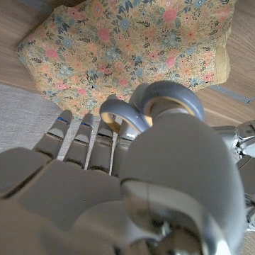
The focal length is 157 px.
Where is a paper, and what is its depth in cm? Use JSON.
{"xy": [134, 42], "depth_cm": 31.4}
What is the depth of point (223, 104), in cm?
58.5
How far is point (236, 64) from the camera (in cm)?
43.1
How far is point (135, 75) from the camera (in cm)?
37.5
